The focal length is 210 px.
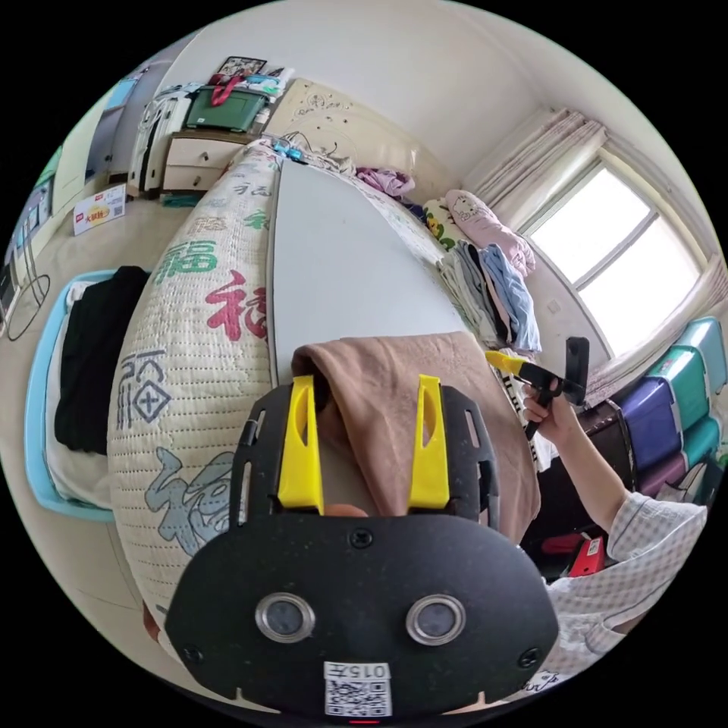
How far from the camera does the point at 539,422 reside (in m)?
0.314

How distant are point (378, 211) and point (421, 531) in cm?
114.6

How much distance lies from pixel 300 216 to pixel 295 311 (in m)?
0.339

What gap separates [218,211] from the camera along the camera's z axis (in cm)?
30.9

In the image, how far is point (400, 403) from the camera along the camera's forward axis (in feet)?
0.684

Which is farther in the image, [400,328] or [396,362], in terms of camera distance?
[400,328]

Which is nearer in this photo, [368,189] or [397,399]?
[397,399]

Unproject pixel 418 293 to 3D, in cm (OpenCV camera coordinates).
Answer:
(13.5, -20.3, 52.0)

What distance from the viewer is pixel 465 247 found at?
0.735 m

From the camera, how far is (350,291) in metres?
0.346

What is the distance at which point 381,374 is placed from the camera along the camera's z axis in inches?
8.19

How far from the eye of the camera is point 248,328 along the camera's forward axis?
218 mm

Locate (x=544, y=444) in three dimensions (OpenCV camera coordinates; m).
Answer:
(0.554, 0.227, 0.502)

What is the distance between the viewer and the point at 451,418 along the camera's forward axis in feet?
0.285

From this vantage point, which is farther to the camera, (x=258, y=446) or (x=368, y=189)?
(x=368, y=189)

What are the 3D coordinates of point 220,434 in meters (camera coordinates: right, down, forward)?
(-0.123, 0.053, 0.149)

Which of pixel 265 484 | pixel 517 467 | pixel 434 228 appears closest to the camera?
pixel 265 484

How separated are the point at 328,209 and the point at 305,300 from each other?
1.578ft

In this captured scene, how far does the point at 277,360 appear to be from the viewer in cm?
20.6

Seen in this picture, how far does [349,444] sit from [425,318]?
0.373 metres

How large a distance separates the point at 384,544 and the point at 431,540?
0.041 ft

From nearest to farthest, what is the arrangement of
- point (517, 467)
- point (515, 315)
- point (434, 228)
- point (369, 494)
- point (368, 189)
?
point (369, 494) → point (517, 467) → point (515, 315) → point (368, 189) → point (434, 228)
